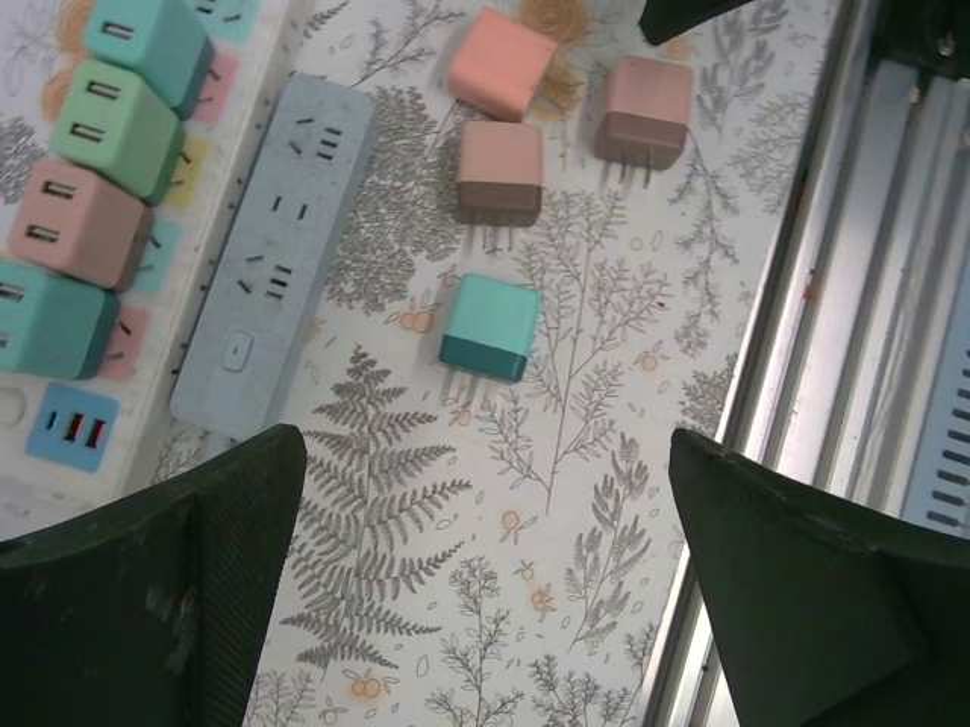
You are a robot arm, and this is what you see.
Input: Which side of the pale grey-blue power strip needs a block so the socket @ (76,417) can't slide sideways into it, right or left, from the camera's view?
A. left
B. right
Output: A
Input: In an image editor, if I drag the gripper horizontally until it overlaps the socket, which direction, left or right, do I drag?
A. left
B. right
Output: A
Input: Suppose the teal charger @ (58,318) is slid to the left in the camera's view while the gripper stays still. Relative to the gripper, is the teal charger moving away from it or toward it?
A. away from it
B. toward it
Output: A
Input: If the teal charger started tipping sideways toward the pale grey-blue power strip, which side of the teal charger, right or left as the camera sees it, would need a brace?
A. right
B. left
Output: A
Input: Turn the image upside down: which of the pale grey-blue power strip or the teal charger would now appear higher?
A. the teal charger
B. the pale grey-blue power strip
Output: A
